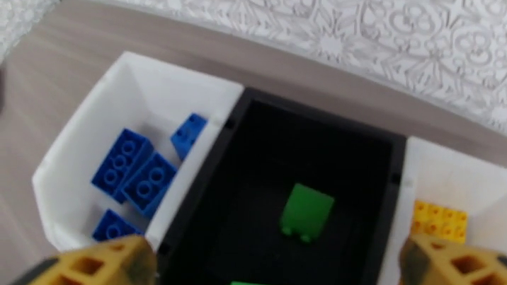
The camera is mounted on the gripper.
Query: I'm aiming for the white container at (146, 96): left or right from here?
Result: Left
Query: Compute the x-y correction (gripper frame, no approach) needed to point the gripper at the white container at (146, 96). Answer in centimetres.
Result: 12.9 cm to the left; 2.2 cm down
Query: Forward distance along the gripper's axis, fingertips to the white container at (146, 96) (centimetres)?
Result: Approximately 17.9 cm
